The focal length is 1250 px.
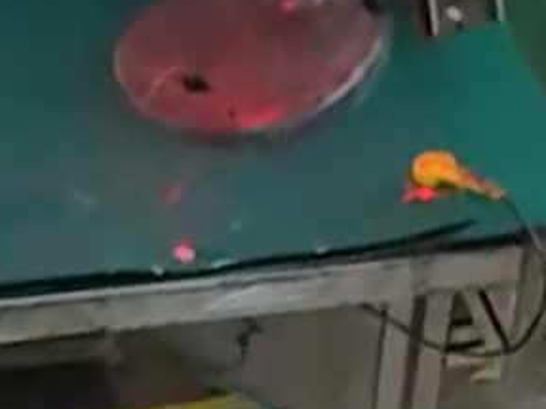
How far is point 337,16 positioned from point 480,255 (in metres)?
0.14

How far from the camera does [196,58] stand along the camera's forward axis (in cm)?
52.8

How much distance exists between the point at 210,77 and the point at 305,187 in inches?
2.53

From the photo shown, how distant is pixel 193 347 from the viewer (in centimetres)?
68.8

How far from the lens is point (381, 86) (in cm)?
54.3

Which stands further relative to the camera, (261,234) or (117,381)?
(117,381)

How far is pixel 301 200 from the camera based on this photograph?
500 millimetres

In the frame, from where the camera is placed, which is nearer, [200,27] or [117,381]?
[200,27]

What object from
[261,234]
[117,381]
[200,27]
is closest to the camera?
[261,234]

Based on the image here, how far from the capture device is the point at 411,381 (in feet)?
2.50

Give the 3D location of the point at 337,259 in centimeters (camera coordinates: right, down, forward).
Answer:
(2.4, 2.0, 46.1)

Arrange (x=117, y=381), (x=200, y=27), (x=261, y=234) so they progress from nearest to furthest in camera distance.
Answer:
(x=261, y=234)
(x=200, y=27)
(x=117, y=381)

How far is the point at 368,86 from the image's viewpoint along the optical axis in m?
0.54

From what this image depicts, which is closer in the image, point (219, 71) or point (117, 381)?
point (219, 71)

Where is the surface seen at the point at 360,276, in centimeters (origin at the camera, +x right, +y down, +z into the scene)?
(3.3, 2.7, 46.6)

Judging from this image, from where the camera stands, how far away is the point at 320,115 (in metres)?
0.52

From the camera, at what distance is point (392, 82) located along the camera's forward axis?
21.58 inches

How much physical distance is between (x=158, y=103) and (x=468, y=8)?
0.515ft

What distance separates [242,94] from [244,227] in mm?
63

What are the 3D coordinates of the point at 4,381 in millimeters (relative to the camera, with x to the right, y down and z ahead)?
(-278, 183, 1287)

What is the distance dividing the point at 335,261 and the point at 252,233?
0.04m

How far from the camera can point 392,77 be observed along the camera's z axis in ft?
1.80

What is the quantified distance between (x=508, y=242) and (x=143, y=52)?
0.18 metres
